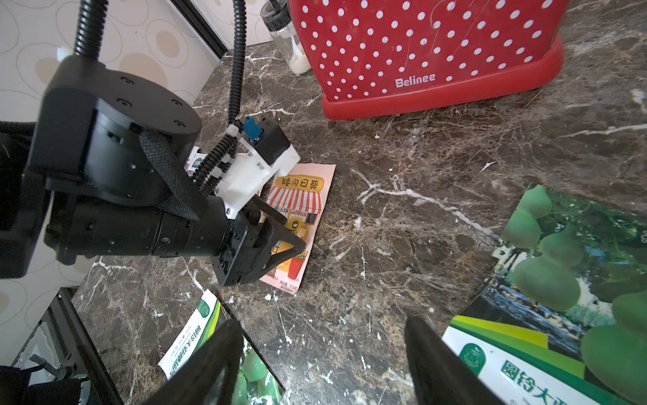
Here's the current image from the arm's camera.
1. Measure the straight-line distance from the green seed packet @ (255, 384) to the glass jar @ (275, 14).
approx. 0.493 m
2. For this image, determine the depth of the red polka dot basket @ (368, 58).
approx. 0.254 m
